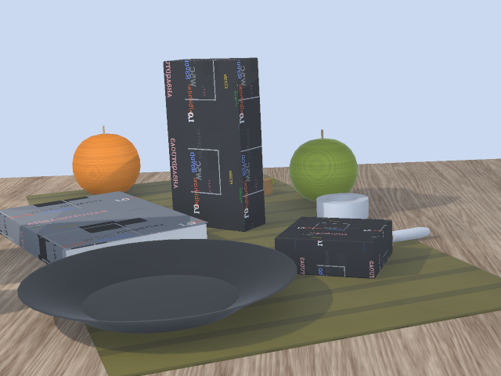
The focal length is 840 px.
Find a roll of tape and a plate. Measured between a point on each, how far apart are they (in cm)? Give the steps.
Roll of tape: at (343, 206), depth ≈ 83.0 cm
Plate: at (157, 283), depth ≈ 64.9 cm
Difference in the image plane ≈ 17.4 cm
Depth difference = 83.0 - 64.9 = 18.1 cm
Total distance = sqrt(difference in the image plane^2 + depth difference^2) = sqrt(17.4^2 + 18.1^2) = 25.1 cm
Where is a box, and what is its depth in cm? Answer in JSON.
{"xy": [337, 246], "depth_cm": 65.3}
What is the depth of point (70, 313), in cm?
57.4
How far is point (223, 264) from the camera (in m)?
0.671
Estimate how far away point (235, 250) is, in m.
0.682
